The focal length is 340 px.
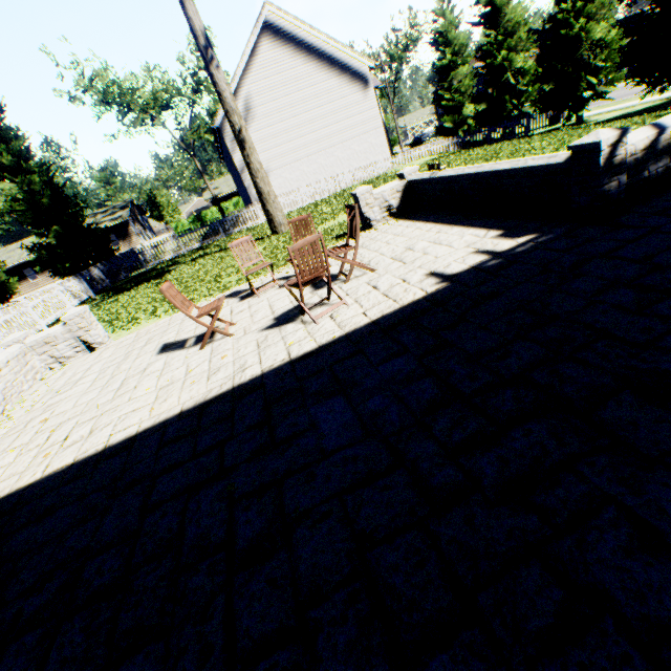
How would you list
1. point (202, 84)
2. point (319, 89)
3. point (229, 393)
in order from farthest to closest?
point (202, 84), point (319, 89), point (229, 393)

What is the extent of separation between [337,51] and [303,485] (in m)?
26.0

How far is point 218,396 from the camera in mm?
3926

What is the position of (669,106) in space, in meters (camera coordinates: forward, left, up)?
(15.85, -15.78, 10.82)

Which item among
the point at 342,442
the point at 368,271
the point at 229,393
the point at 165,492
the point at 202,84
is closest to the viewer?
the point at 342,442

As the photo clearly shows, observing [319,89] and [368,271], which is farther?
[319,89]

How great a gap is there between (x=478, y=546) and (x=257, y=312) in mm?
5116

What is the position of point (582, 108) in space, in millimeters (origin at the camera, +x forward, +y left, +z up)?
(19094, -14052, 12918)

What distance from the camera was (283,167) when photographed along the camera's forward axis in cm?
2205

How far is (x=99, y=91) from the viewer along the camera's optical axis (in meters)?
30.8

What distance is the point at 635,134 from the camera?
4.18 m

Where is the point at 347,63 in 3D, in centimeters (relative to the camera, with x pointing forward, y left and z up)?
(2097, -75, 1700)

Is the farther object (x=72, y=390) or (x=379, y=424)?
(x=72, y=390)

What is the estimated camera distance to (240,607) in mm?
1826

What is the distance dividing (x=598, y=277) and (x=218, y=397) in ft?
13.8

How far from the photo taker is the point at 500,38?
2161 cm

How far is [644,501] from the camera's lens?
1.59 m

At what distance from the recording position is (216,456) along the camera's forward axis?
3.00 m

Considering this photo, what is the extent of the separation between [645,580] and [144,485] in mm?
3416

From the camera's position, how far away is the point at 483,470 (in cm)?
201

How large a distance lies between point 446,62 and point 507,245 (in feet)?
100

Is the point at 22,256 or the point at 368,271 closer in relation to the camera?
the point at 368,271

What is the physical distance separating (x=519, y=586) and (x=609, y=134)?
4898mm
